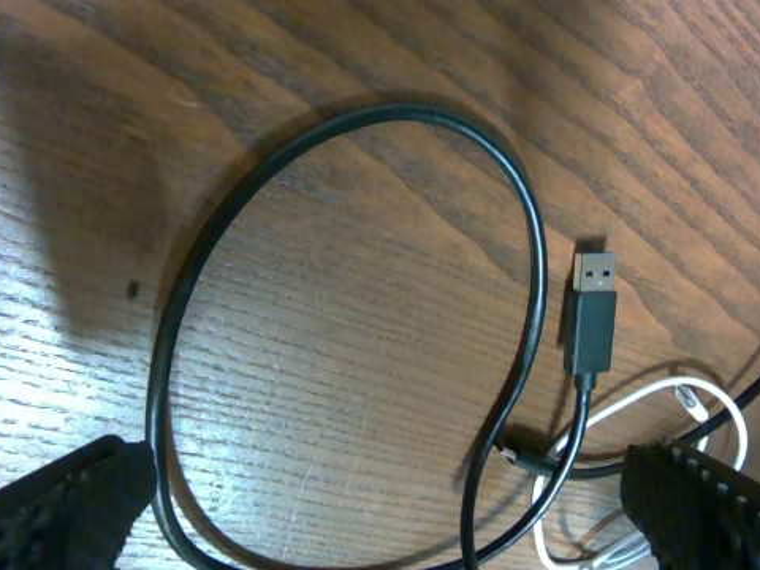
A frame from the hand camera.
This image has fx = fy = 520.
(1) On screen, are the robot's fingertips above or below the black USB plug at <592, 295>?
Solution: The robot's fingertips appear below the black USB plug at <592, 295> in the image.
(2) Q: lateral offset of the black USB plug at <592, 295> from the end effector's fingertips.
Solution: Around 2.6 in right.
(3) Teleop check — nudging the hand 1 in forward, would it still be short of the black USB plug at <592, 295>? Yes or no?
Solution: Yes
